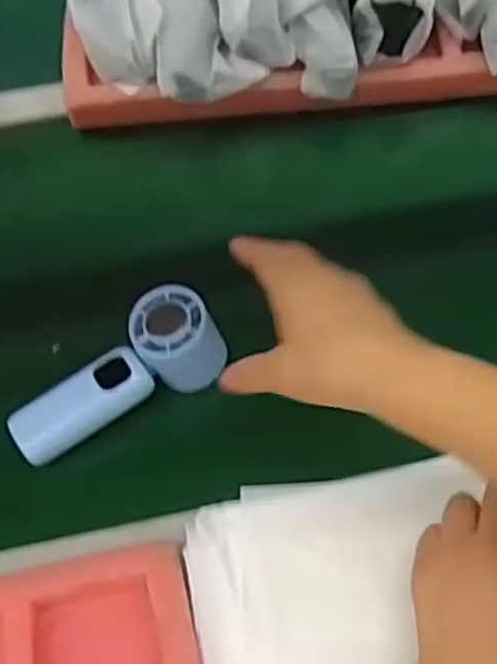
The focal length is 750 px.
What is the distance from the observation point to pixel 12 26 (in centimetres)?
98.7

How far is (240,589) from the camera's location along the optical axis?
0.40m

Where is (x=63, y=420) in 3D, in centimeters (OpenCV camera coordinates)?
(-12.3, 6.1, 51.2)

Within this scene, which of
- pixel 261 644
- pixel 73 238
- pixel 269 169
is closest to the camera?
pixel 261 644

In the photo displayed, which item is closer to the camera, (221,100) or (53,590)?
(53,590)

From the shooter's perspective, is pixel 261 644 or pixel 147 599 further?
pixel 147 599

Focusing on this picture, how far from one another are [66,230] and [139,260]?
8.4 centimetres

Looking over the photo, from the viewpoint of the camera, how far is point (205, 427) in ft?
1.83

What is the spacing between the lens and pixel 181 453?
557 mm

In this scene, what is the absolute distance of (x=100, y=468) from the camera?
541mm

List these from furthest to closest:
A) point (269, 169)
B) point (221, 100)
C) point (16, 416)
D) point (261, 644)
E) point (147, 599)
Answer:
point (269, 169)
point (221, 100)
point (16, 416)
point (147, 599)
point (261, 644)

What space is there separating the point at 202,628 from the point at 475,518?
16.4cm

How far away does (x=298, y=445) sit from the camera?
561 mm

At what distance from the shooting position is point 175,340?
0.51 metres

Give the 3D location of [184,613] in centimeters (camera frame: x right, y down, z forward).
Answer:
(-3.7, 16.1, 41.7)

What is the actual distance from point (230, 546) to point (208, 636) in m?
0.05

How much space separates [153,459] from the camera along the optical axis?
553 mm

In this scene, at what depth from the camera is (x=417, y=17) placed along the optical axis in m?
0.67

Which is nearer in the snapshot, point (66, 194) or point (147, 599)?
point (147, 599)

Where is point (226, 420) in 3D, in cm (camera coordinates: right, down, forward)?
(-1.6, 6.8, 55.9)

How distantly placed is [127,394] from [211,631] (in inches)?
6.98

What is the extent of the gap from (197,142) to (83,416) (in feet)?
1.17

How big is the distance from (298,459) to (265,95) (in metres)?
0.33
